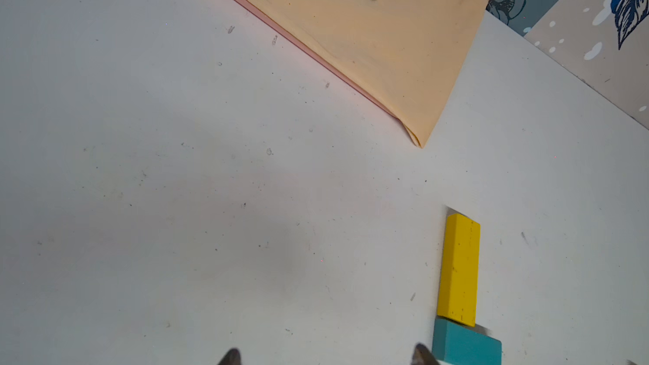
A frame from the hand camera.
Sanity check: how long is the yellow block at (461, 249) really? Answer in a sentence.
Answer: The actual length of the yellow block at (461, 249) is close to 91 mm.
